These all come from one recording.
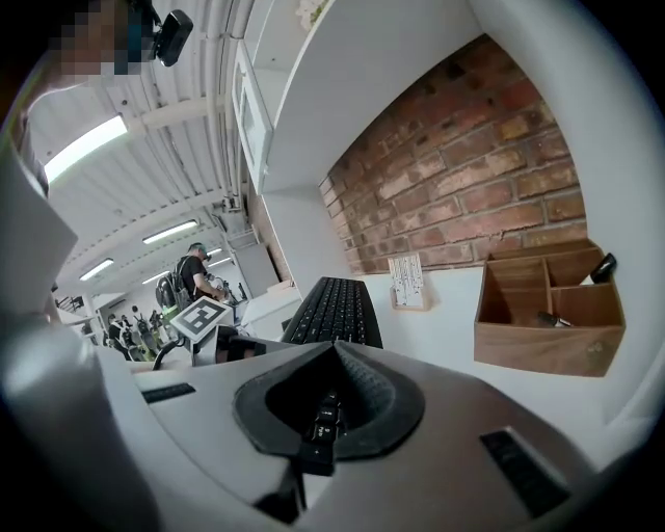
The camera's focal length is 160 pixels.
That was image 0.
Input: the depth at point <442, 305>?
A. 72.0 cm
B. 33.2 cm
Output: B. 33.2 cm
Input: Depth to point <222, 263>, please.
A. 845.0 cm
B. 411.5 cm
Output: B. 411.5 cm
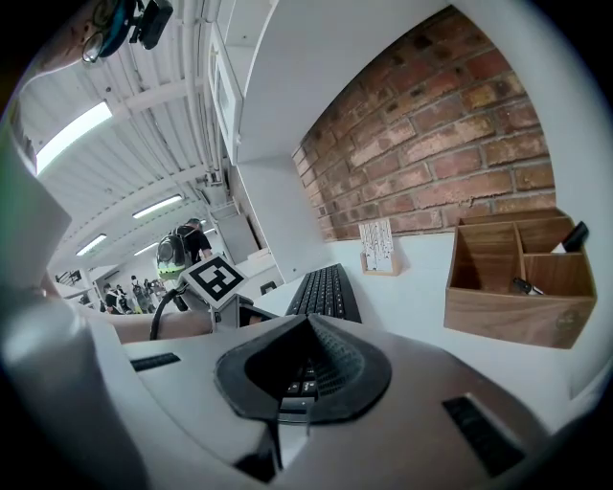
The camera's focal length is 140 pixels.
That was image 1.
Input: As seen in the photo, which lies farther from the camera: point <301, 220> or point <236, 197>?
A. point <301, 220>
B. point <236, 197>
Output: B. point <236, 197>
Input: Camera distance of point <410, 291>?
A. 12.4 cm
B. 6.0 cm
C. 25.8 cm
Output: C. 25.8 cm
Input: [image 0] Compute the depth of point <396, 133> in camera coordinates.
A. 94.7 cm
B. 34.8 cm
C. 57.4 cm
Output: B. 34.8 cm
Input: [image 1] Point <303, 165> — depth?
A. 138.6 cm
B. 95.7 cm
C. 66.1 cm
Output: C. 66.1 cm
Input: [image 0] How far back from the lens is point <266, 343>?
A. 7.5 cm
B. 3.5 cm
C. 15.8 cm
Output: C. 15.8 cm
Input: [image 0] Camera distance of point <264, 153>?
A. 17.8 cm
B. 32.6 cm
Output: B. 32.6 cm
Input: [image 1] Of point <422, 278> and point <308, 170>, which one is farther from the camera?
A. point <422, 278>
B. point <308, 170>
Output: B. point <308, 170>
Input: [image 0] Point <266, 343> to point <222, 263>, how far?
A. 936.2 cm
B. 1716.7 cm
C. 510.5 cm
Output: C. 510.5 cm
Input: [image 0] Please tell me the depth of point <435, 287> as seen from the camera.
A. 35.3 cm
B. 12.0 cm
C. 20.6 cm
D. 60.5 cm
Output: A. 35.3 cm
